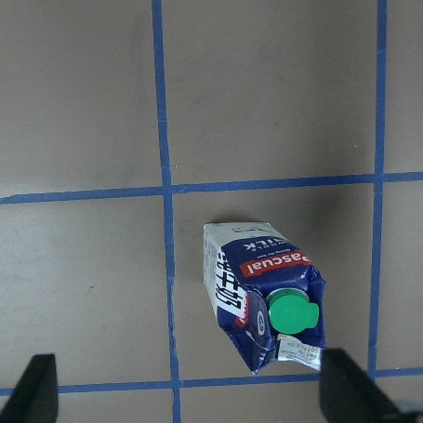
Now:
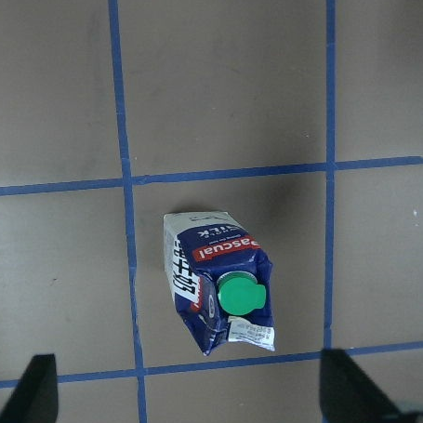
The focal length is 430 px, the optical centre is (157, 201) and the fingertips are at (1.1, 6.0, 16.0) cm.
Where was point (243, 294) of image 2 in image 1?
[295, 312]
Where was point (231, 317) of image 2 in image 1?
[281, 335]
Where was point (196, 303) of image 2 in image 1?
[242, 318]
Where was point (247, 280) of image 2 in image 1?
[299, 297]
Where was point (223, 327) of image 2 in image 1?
[273, 345]
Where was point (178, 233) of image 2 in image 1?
[221, 245]
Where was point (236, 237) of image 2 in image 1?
[286, 251]
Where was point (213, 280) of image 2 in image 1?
[263, 296]
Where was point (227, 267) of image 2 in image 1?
[277, 283]
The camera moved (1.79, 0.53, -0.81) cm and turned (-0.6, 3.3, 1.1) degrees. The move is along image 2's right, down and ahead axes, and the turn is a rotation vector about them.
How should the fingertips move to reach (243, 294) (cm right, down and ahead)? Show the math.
Same point in image 1: (295, 312)
Lens distortion: small
With the camera's turn undone = (295, 312) rotated by (0.6, -3.3, -1.1) degrees = (270, 303)
Parallax in x = 270 - 243 = 27 px
Pixels from centre = 270 - 157 = 113 px
Depth = (focal length * move right - pixels from centre * move ahead) / parallax = (430 * 1.79 - 113 * (-0.81)) / 27 = (769.7 - (-91.53)) / 27 = 861.23 / 27 = 31.9 cm
Right of the camera = (x - centre x) * depth / focal length = (243 - 157) * 31.9 / 430 = 6.4 cm
Down from the camera = (y - centre y) * depth / focal length = (294 - 201) * 31.9 / 430 = 6.9 cm
Offset = (right, down, depth) - fingertips = (6.4, 6.9, 31.9) - (1.1, 6.0, 16.0) = (5.3, 0.9, 15.9) cm
Between the fingers? no
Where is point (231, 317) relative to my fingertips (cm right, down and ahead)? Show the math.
Same point in image 1: (281, 335)
Lens distortion: small
With the camera's turn undone = (281, 335) rotated by (0.6, -3.3, -1.1) degrees = (257, 326)
Parallax in x = 257 - 231 = 26 px
Pixels from centre = 257 - 157 = 100 px
Depth = (focal length * move right - pixels from centre * move ahead) / parallax = (430 * 1.79 - 100 * (-0.81)) / 26 = (769.7 - (-81)) / 26 = 850.7 / 26 = 32.7 cm
Right of the camera = (x - centre x) * depth / focal length = (231 - 157) * 32.7 / 430 = 5.6 cm
Down from the camera = (y - centre y) * depth / focal length = (317 - 201) * 32.7 / 430 = 8.8 cm
Offset = (right, down, depth) - fingertips = (5.6, 8.8, 32.7) - (1.1, 6.0, 16.0) = (4.5, 2.8, 16.7) cm
Between the fingers? no
